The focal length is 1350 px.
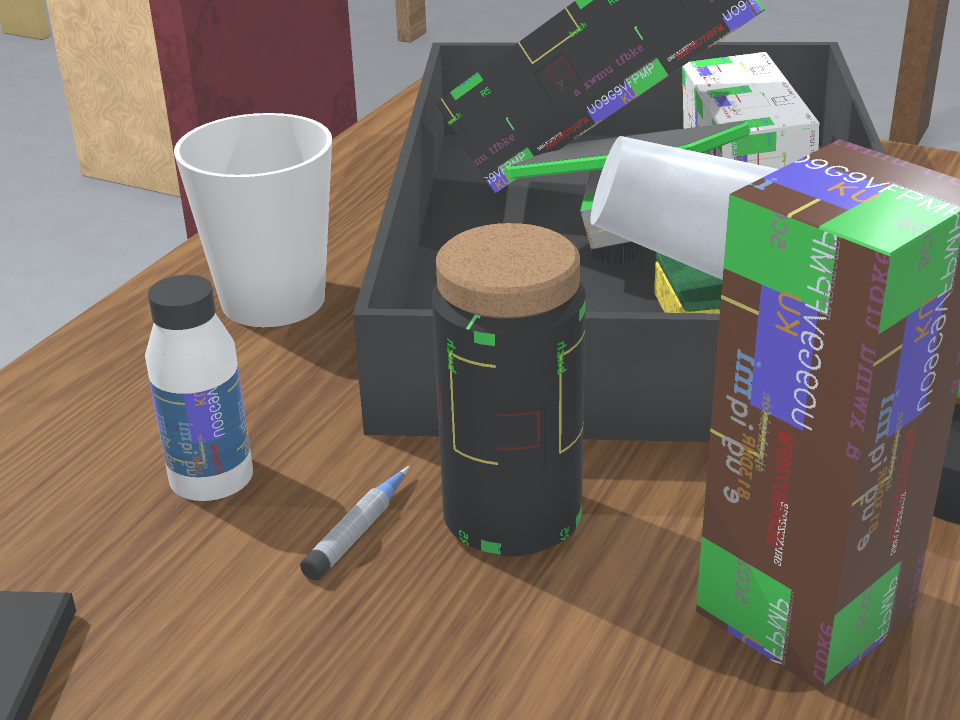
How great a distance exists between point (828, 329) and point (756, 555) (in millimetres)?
120

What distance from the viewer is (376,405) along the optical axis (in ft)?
2.347

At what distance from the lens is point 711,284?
0.784 m

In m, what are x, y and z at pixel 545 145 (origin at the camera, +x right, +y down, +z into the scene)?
(0.043, -0.141, 0.890)

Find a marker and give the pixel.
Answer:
(350, 528)

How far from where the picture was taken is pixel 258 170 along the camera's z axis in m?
0.843

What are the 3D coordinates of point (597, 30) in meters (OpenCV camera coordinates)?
(0.074, -0.209, 0.858)

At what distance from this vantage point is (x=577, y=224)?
3.018ft

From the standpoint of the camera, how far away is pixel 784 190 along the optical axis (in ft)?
1.618

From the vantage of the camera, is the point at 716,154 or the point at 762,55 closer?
the point at 716,154

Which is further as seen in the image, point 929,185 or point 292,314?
point 292,314

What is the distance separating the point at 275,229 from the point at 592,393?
0.701ft

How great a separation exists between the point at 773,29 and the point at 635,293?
298.6 cm

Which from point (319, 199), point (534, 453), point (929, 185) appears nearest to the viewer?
point (929, 185)

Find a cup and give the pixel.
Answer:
[261, 212]

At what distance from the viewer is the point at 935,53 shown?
2.889 metres

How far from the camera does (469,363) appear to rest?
22.85 inches

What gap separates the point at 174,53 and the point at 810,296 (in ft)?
5.386

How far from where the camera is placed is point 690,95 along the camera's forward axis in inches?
37.31
